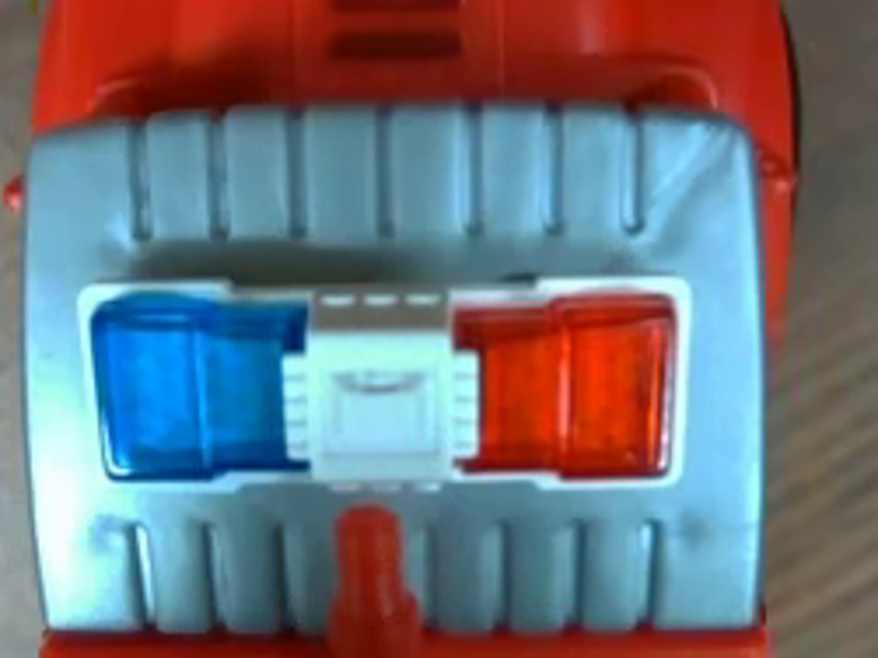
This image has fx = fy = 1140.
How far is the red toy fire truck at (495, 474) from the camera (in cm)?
6.6
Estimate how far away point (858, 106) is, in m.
0.119
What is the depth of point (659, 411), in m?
0.064
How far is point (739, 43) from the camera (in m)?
0.069
